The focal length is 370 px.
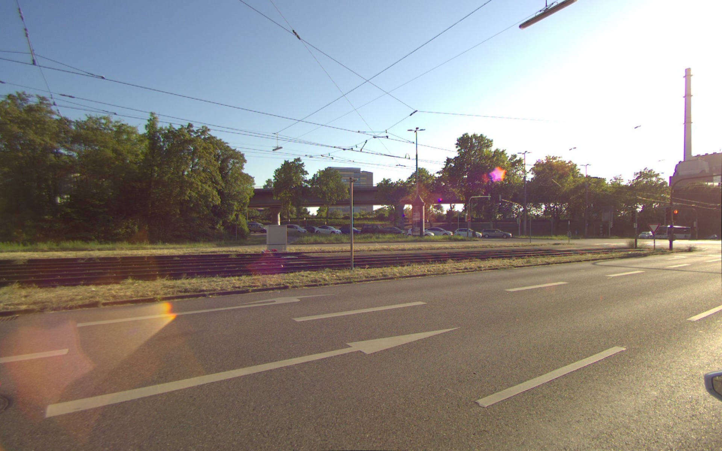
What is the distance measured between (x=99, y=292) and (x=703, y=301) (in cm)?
1260

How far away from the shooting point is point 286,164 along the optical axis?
79.0 m

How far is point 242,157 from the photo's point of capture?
1625 inches

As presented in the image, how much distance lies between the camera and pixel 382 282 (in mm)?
10003

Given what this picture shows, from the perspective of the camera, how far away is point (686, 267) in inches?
567

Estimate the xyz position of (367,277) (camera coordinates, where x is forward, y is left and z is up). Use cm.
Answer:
(1096, -10, -142)

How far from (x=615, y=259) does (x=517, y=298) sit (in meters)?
14.1

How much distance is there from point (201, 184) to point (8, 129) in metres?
14.2

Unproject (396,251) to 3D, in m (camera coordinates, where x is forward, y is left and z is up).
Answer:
(23.04, -2.03, -1.37)

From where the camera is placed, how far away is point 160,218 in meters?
34.0

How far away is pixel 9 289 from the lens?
775cm

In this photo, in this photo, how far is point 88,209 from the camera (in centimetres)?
3100

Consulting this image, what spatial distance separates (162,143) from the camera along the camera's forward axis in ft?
115

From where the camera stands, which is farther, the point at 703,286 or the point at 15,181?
the point at 15,181

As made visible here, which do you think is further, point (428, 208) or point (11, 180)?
point (428, 208)

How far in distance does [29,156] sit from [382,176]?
53.9 m

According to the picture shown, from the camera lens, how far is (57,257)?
1593 centimetres

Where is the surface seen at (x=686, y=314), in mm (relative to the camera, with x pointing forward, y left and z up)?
(6569, -5729, -1478)

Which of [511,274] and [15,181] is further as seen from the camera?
[15,181]

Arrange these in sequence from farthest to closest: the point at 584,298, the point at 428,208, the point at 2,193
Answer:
the point at 428,208, the point at 2,193, the point at 584,298

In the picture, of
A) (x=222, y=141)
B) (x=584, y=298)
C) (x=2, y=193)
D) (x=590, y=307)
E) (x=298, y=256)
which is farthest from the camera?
(x=222, y=141)

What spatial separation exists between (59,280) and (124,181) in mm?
28307

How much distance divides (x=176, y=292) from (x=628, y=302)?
9.67 metres
